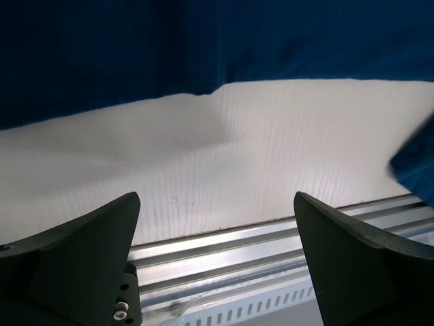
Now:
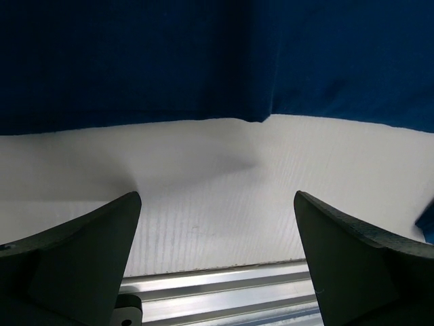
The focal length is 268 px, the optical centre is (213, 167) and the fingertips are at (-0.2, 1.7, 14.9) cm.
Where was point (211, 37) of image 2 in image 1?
[153, 14]
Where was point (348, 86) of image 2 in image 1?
[304, 45]
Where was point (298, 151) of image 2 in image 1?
[264, 116]
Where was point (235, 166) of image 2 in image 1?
[207, 137]
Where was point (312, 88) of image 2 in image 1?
[267, 52]
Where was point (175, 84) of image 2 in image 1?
[126, 67]
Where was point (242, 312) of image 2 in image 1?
[235, 270]
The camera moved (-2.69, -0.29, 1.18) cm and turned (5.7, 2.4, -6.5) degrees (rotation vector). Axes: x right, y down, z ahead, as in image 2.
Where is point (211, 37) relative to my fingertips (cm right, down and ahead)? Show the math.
Same point in image 1: (153, 14)
Lens distortion: small
With the camera's turn undone = (153, 14) rotated by (-5.7, -2.4, 6.5) degrees = (160, 40)
Disparity in x = 160 − 211 = -51 px
Pixels from centre = 160 − 213 = -53 px
Depth = (focal length × move right − pixels from centre × move ahead) ÷ disparity = (268 × (-2.69) − (-53) × 1.18) ÷ (-51) = (-720.92 − (-62.54)) ÷ (-51) = -658.38 ÷ (-51) = 12.9 cm
Right of the camera = (x − centre x) × depth ÷ focal length = (211 − 213) × 12.9 ÷ 268 = -0.1 cm
Down from the camera = (y − centre y) × depth ÷ focal length = (37 − 167) × 12.9 ÷ 268 = -6.3 cm
From the fingertips = (right, down, depth) − fingertips = (-0.1, -6.3, 12.9) − (-0.2, 1.7, 14.9) = (0.1, -8.0, -2.0) cm
Between the fingers? no
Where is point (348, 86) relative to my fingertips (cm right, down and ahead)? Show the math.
Same point in image 1: (304, 45)
Lens distortion: small
With the camera's turn undone = (304, 45) rotated by (-5.7, -2.4, 6.5) degrees = (300, 87)
Disparity in x = 300 − 348 = -48 px
Pixels from centre = 300 − 213 = 87 px
Depth = (focal length × move right − pixels from centre × move ahead) ÷ disparity = (268 × (-2.69) − 87 × 1.18) ÷ (-48) = (-720.92 − 102.66) ÷ (-48) = -823.58 ÷ (-48) = 17.2 cm
Right of the camera ≈ 8.8 cm
Down from the camera ≈ -5.3 cm
From the fingertips = (right, down, depth) − fingertips = (8.8, -5.3, 17.2) − (-0.2, 1.7, 14.9) = (9.0, -7.0, 2.3) cm
Between the fingers? no
